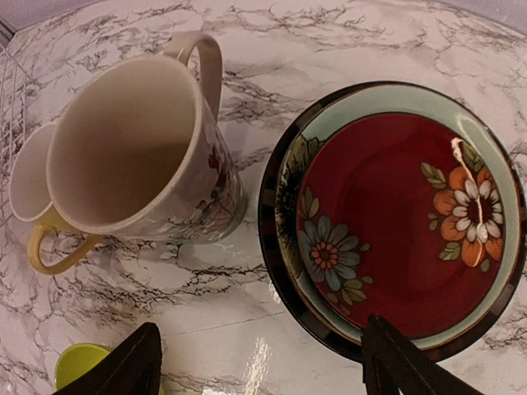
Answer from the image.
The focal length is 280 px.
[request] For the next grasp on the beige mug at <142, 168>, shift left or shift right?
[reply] left
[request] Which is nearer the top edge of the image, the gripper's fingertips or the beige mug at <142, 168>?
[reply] the beige mug at <142, 168>
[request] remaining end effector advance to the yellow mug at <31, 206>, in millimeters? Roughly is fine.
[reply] 102 mm
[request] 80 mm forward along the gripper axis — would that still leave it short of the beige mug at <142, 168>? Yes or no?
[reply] yes
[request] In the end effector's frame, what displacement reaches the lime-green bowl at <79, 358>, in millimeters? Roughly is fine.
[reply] left 160 mm, then down 128 mm, then forward 47 mm
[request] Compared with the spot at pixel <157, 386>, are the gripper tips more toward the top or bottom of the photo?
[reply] top
